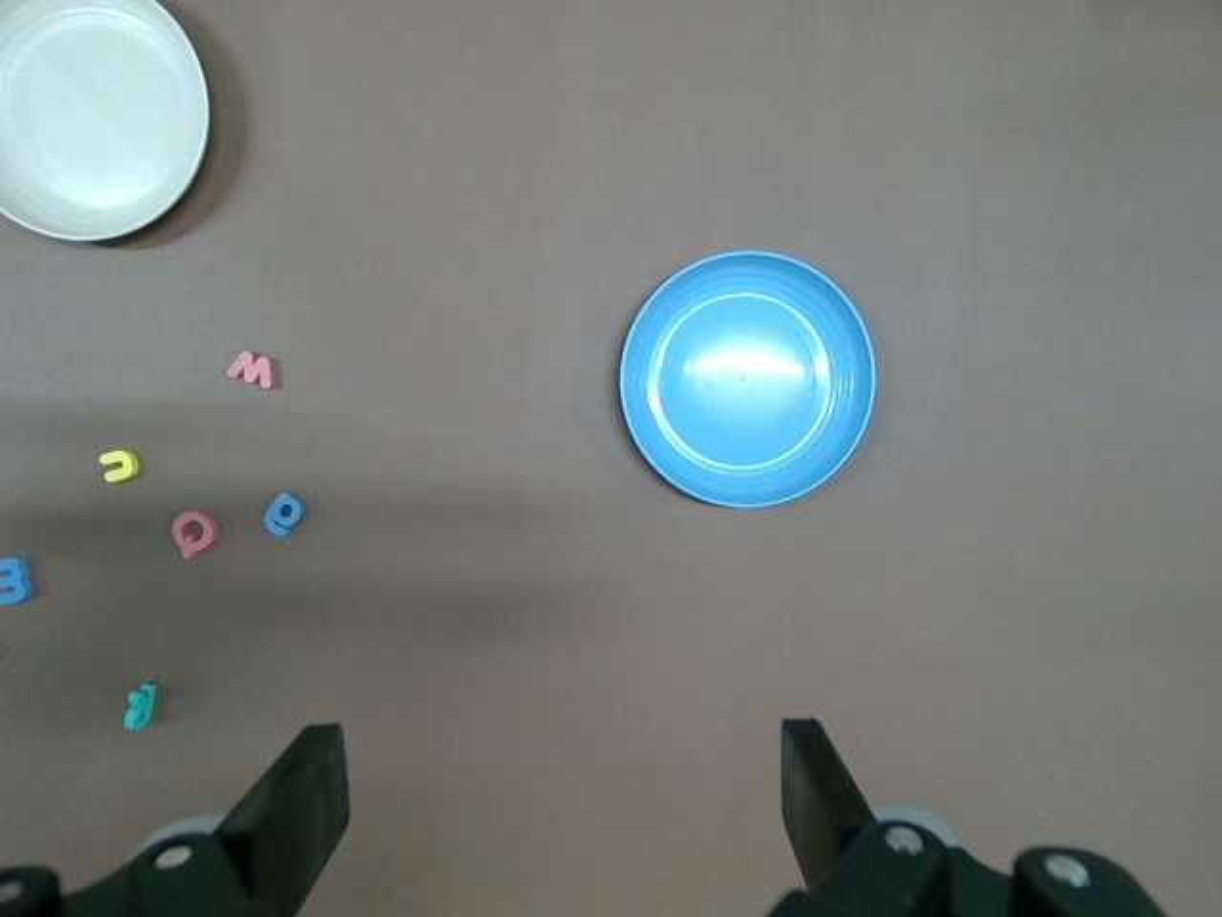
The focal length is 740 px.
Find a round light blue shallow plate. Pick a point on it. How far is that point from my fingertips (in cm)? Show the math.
Where the fingertips would meet: at (566, 730), depth ≈ 16.4 cm
Round light blue shallow plate: at (749, 354), depth ≈ 58.5 cm
Ahead = object depth - fingertip depth = 58.5 - 16.4 = 42.1 cm
Right of the fingertips ≈ 11.7 cm
Down from the fingertips ≈ -14.5 cm
Total distance = √(ahead² + right² + down²) = √(42.1² + 11.7² + (-14.5)²) = 46.0 cm
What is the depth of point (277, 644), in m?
0.606
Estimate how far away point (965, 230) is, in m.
0.583
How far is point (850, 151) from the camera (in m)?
0.579
